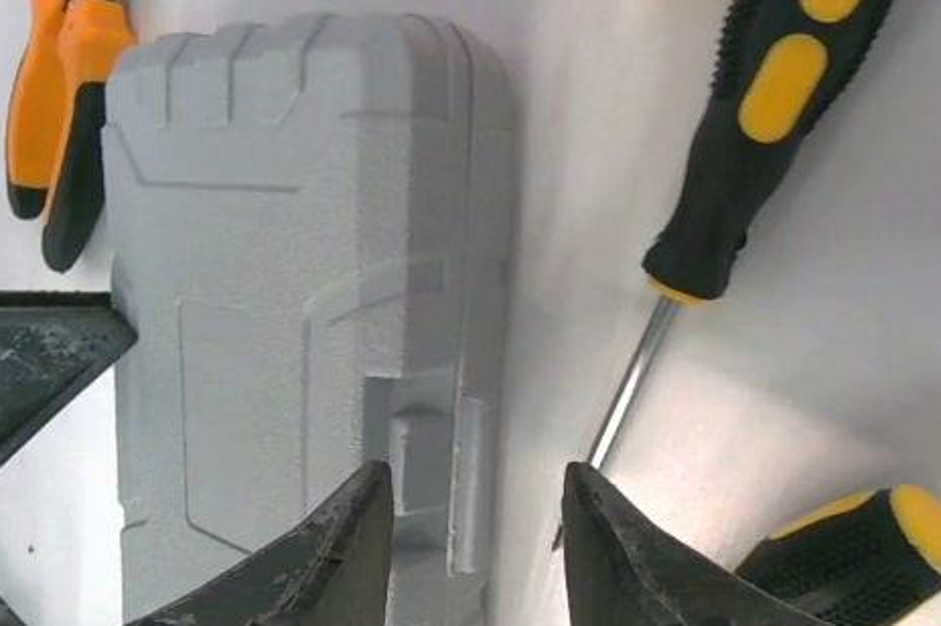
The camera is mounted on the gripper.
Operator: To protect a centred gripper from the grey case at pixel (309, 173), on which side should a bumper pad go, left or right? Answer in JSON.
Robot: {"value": "left"}
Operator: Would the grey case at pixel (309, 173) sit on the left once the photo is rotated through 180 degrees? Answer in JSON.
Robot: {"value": "no"}
